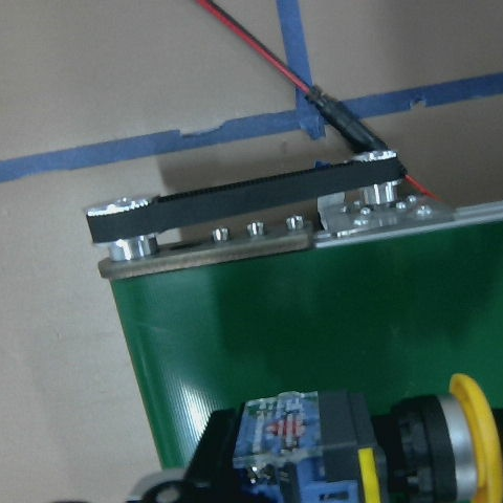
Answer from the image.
The yellow button @ x=372, y=438 sits 33 mm from the gripper's fingertips.
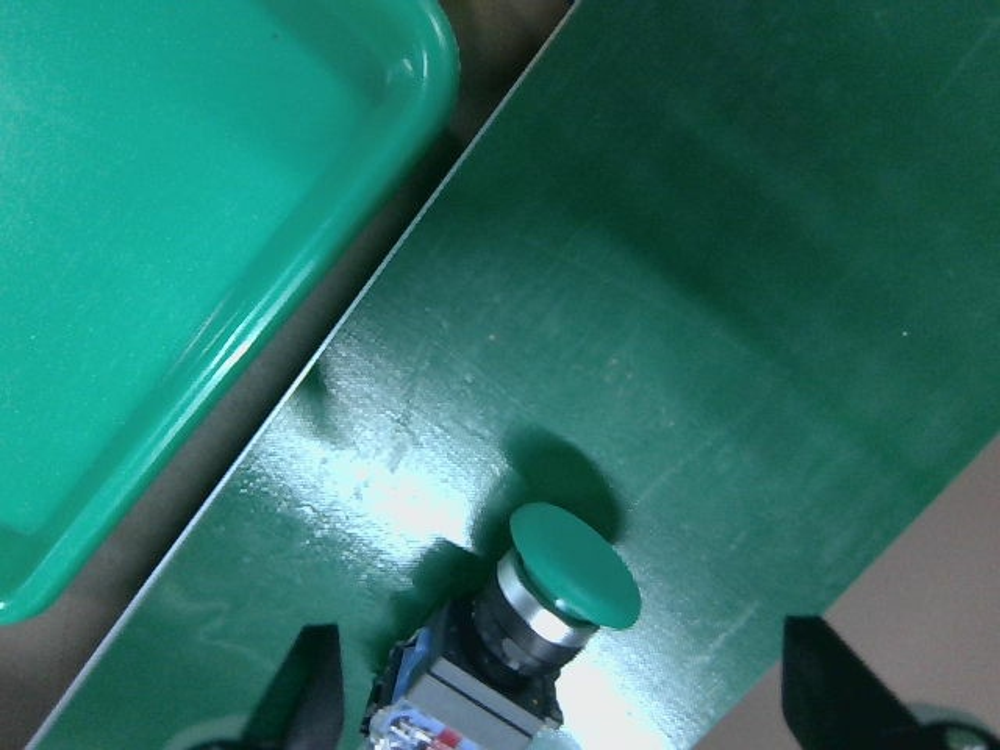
The green button @ x=539, y=614 sits 11 mm from the gripper's fingertips.
